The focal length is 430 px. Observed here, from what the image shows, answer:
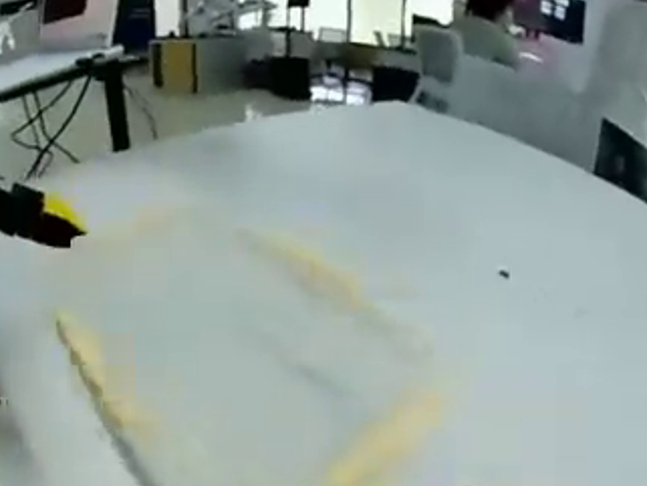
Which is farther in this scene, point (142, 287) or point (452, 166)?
point (452, 166)

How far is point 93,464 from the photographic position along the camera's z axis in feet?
0.529

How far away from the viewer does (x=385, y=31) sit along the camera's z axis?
16.289ft

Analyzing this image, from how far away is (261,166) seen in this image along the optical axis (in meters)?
0.529

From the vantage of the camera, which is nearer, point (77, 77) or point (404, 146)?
point (77, 77)

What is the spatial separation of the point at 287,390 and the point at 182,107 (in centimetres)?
426.8

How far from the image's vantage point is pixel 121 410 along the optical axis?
0.632 ft

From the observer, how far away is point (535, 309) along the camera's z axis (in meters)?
0.321

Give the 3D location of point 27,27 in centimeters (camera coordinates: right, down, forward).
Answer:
(-336.7, -289.2, 387.9)

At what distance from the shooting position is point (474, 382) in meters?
0.244

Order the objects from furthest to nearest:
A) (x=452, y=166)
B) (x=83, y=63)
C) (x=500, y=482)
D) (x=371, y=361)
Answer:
(x=452, y=166) → (x=83, y=63) → (x=371, y=361) → (x=500, y=482)

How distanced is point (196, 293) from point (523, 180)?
0.539 meters

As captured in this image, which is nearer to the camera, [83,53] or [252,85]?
[83,53]

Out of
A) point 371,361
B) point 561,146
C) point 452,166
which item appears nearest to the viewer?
point 371,361

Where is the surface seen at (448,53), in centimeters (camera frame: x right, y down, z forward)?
(72.3, -102.6, 210.5)

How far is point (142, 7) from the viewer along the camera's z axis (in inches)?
185.90

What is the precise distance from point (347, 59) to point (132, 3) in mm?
2881

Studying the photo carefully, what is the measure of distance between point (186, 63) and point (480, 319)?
16.404ft

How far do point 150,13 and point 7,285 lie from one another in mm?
5818

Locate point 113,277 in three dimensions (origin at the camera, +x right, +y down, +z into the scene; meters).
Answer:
(-0.158, 0.024, 0.296)

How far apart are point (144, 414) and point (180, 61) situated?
201.04 inches

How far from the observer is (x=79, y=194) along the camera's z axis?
0.430 meters

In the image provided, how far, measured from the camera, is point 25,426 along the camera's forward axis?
0.169 metres
